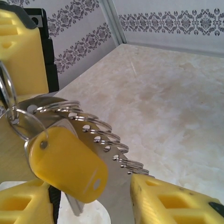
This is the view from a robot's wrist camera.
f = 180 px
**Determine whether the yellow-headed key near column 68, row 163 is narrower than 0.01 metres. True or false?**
False

